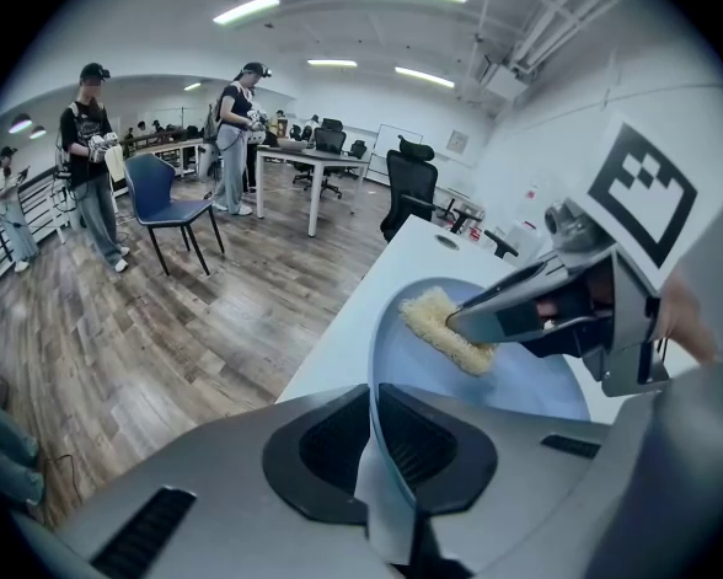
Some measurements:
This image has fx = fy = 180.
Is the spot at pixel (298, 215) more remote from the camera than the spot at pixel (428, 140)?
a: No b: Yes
a: No
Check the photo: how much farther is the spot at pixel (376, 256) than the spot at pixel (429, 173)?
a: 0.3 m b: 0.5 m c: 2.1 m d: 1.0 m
b: 0.5 m
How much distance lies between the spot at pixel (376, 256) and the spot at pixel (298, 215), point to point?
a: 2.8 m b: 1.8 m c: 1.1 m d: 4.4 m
c: 1.1 m
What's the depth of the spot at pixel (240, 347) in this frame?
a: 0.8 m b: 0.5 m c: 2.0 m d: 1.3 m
a: 0.8 m
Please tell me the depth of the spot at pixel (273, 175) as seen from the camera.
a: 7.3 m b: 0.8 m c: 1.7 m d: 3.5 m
d: 3.5 m
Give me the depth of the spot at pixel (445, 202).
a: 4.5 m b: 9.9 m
a: 4.5 m
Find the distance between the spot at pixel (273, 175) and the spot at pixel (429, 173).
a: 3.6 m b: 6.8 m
a: 3.6 m
